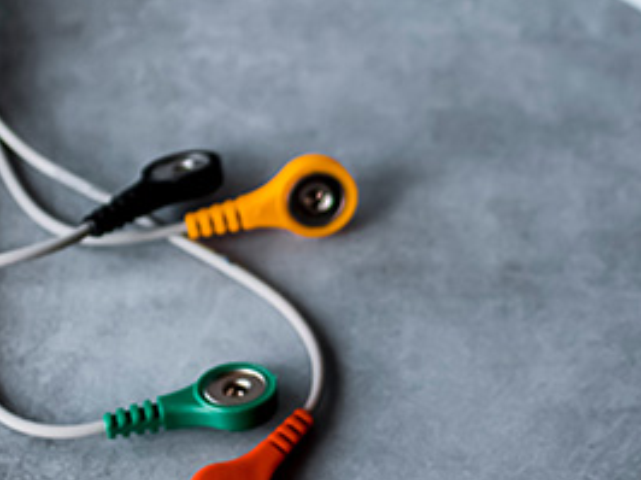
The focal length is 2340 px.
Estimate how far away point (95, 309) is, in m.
0.416
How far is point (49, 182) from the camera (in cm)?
43.0
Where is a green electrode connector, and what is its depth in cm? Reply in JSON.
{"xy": [203, 404], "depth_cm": 39.9}
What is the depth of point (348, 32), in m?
0.446
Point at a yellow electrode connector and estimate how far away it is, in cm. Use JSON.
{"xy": [285, 203], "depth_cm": 41.7}
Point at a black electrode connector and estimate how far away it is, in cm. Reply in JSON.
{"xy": [162, 189], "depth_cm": 41.7}
